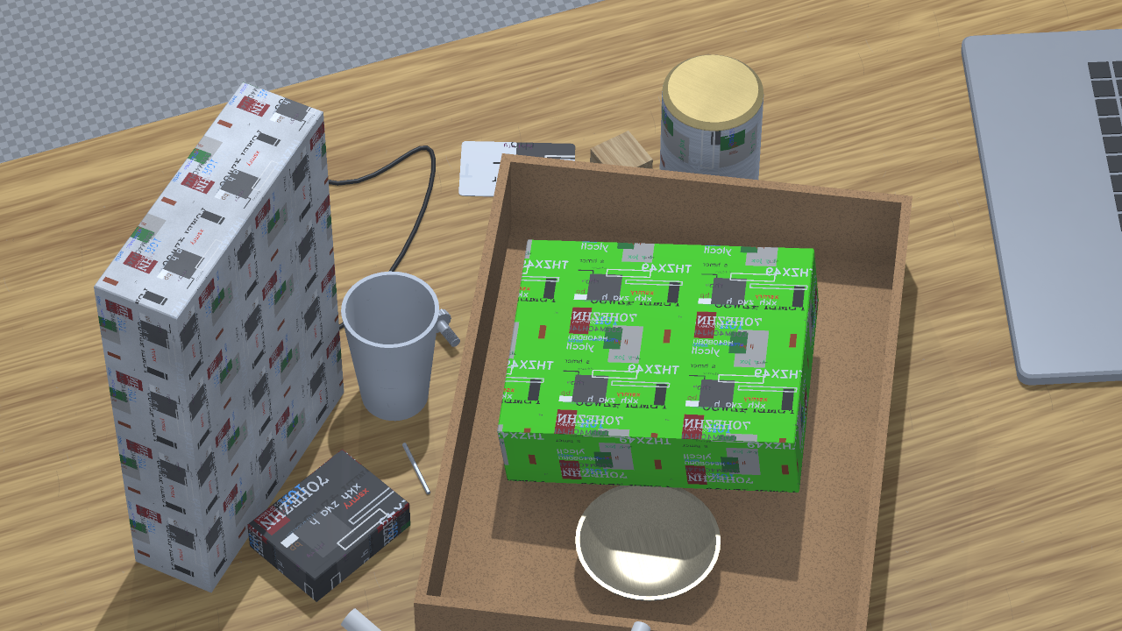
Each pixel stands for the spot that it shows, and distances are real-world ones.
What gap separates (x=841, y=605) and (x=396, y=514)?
0.31 m

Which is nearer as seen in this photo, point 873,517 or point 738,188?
point 873,517

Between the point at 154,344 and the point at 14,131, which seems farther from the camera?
the point at 14,131

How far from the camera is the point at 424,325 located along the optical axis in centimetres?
270.8

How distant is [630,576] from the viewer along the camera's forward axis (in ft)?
8.65

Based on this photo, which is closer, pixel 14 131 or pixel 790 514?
pixel 790 514

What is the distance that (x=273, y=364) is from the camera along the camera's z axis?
2.59 meters

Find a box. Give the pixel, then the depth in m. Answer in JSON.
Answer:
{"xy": [660, 365], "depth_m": 2.643}

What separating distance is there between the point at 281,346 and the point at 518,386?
17.1 cm

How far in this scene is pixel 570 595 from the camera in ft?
8.64

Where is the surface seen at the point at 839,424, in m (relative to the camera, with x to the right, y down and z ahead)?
(0.198, 0.078, 2.725)

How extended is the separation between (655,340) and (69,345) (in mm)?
438

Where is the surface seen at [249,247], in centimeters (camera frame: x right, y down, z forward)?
(-20.2, -4.4, 247.3)

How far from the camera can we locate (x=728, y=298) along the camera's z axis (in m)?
2.67

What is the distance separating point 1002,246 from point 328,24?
4.020 feet

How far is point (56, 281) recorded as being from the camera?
281.1 centimetres

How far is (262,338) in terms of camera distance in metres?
2.55

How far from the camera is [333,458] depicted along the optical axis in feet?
8.78
